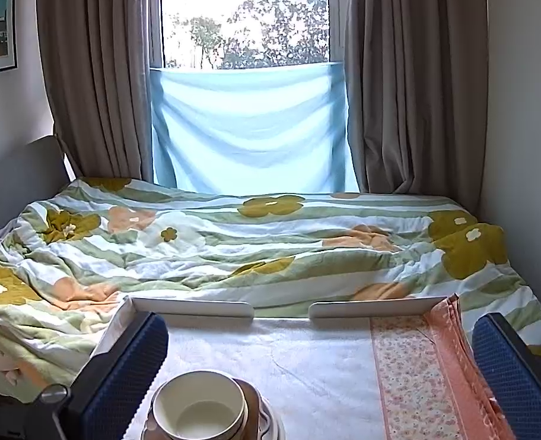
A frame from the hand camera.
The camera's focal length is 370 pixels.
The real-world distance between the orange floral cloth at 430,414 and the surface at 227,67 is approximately 1.54 meters.
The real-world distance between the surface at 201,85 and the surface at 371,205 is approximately 0.92 meters.
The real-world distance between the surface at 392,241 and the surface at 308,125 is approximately 0.72 meters.
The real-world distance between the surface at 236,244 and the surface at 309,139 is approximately 0.70 meters.
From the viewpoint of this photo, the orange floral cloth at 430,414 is 0.40 meters away.
